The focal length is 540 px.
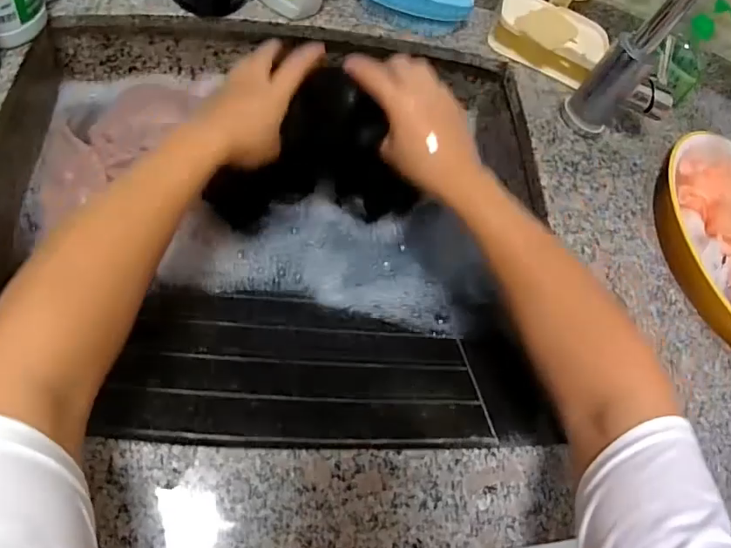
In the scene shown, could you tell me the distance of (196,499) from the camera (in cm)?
30.6

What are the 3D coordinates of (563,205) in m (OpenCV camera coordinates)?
(0.184, -0.065, 0.474)

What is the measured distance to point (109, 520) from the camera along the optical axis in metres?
0.284

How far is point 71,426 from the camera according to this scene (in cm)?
21.9

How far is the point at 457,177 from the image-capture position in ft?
1.272

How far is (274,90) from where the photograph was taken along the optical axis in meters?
0.401

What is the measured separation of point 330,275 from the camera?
20.02 inches

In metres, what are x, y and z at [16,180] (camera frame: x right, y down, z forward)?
(-0.346, -0.097, 0.448)

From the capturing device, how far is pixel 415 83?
1.371 ft

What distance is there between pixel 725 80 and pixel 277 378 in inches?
30.39

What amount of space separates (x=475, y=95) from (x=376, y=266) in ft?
0.840

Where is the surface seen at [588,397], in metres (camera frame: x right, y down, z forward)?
(0.133, 0.073, 0.294)

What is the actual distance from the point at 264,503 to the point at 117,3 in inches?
18.87

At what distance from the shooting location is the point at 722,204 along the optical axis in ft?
1.720

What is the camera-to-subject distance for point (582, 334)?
30.5 centimetres
